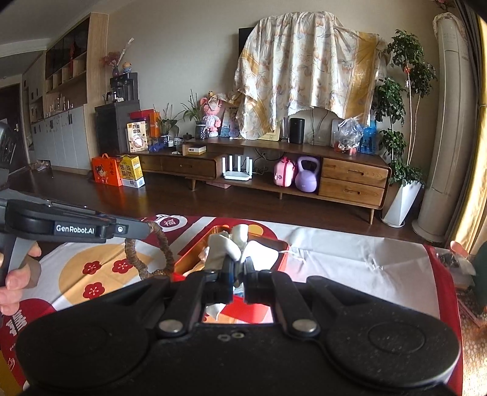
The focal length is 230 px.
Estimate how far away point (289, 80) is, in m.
1.506
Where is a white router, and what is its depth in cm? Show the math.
Position in the image: (232, 175)
Edges: (236, 180), (237, 156)
Size in pixels = sqrt((237 - 236)**2 + (180 - 156)**2) = 24 px
Actual size ~ 20.7 cm
Distance from the camera = focal length * actual size / size in pixels = 230 * 20.7 / 24 = 198.4 cm
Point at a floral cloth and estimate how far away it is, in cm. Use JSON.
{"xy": [300, 61], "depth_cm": 142.7}
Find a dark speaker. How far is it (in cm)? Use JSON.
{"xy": [296, 124], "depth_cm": 167.6}
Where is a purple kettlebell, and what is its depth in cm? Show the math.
Position in the image: (306, 179)
Edges: (305, 191), (309, 156)
Size in pixels = sqrt((309 - 305)**2 + (191 - 156)**2) = 35 px
Actual size ~ 26.0 cm
Distance from the camera = focal length * actual size / size in pixels = 230 * 26.0 / 35 = 170.9 cm
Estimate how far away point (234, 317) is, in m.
0.360
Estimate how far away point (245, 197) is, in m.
1.903
